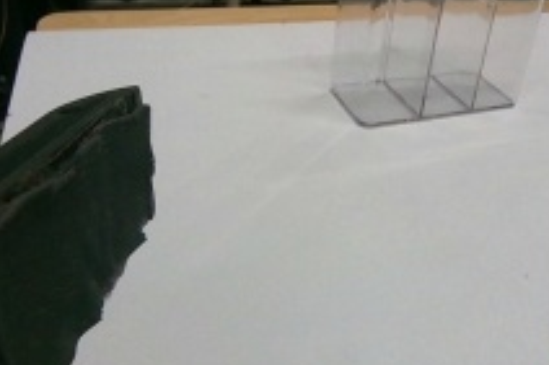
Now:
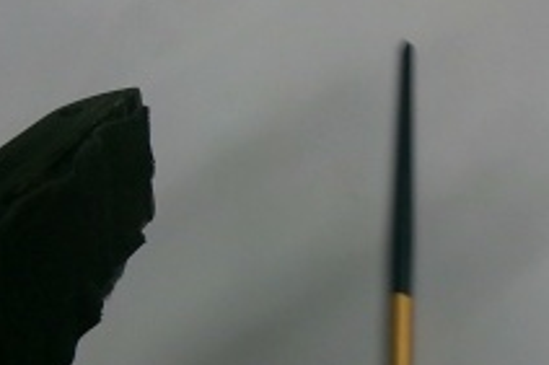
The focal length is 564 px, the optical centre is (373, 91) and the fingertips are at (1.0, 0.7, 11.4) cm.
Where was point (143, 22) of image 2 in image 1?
[359, 144]
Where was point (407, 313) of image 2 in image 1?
out of view
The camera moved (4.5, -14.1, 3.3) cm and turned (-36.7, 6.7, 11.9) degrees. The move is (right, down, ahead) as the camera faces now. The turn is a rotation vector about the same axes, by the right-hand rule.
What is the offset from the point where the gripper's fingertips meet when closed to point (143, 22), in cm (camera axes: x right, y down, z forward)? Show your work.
Match in image 1: (359, 144)
Lens distortion: small
Without the rotation = (359, 144) rotated by (36.7, -6.7, -11.9) degrees = (253, -241)
Parallax in y = -241 - 22 = -263 px
Pixels from centre = -241 - 91 = -332 px
Depth = (focal length * move down - pixels from centre * move ahead) / parallax = (564 * (-14.1) - (-332) * 3.3) / (-263) = (-7952.4 - (-1095.6)) / (-263) = -6856.8 / (-263) = 26.1 cm
Right of the camera = (x - centre x) * depth / focal length = (143 - 373) * 26.1 / 564 = -10.6 cm
Down from the camera = (y - centre y) * depth / focal length = (22 - 91) * 26.1 / 564 = -3.2 cm
Offset = (right, down, depth) - fingertips = (-10.6, -3.2, 26.1) - (1.0, 0.7, 11.4) = (-11.6, -3.9, 14.7) cm
Between the fingers? no
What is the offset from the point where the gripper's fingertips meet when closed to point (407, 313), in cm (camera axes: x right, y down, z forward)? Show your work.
Match in image 1: out of view, so can't triangulate
Depth by eye ~ 20.3 cm
Right of the camera = (x - centre x) * depth / focal length = (407 - 373) * 20.3 / 564 = 1.2 cm
Down from the camera = (y - centre y) * depth / focal length = (313 - 91) * 20.3 / 564 = 8.0 cm
Offset = (right, down, depth) - fingertips = (1.2, 8.0, 20.3) - (1.0, 0.7, 11.4) = (0.2, 7.3, 8.9) cm
Between the fingers? no
